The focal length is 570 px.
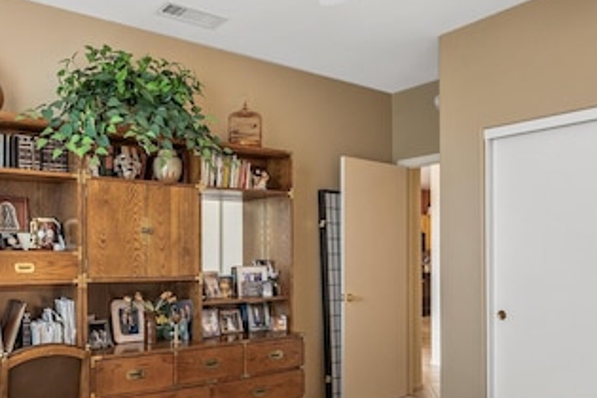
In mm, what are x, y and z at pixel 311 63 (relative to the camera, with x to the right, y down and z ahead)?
(99, -1033, 4490)

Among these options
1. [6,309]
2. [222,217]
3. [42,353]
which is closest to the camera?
[42,353]

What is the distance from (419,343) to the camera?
5063mm

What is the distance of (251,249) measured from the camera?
422cm

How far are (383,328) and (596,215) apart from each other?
7.04 feet

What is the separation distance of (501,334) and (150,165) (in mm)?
2412

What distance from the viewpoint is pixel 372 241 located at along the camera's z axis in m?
4.76

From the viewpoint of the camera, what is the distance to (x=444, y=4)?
11.2 ft

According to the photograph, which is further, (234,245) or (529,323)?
(234,245)

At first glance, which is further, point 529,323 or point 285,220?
point 285,220

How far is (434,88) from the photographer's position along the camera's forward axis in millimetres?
4920

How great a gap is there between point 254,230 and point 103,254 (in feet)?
4.46

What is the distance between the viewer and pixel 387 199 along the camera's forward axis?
16.2ft

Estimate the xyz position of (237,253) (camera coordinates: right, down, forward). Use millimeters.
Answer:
(-448, 405, 4141)

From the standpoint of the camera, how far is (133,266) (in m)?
3.24

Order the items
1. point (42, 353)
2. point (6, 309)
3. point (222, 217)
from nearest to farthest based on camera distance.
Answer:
point (42, 353), point (6, 309), point (222, 217)

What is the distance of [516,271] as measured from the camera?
340 cm

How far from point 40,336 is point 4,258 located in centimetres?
51

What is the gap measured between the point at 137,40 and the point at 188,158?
85 centimetres

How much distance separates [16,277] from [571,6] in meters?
3.30

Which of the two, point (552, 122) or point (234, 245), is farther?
point (234, 245)

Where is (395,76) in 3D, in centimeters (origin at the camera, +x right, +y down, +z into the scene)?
(80, -100, 481)

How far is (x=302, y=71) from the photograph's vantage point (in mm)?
4651
